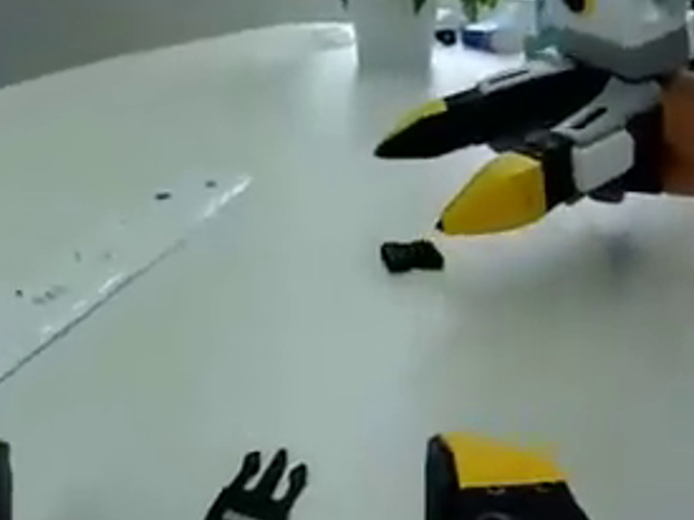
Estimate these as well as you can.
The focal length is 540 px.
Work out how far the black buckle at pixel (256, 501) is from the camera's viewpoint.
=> It's about 0.137 meters away.
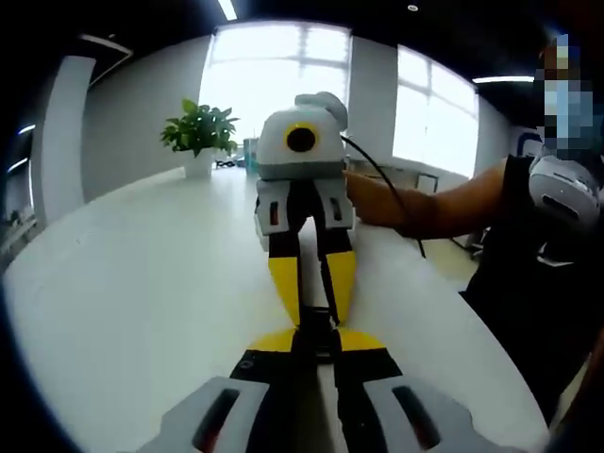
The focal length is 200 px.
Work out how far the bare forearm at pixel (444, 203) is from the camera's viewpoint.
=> It's about 0.312 meters away.
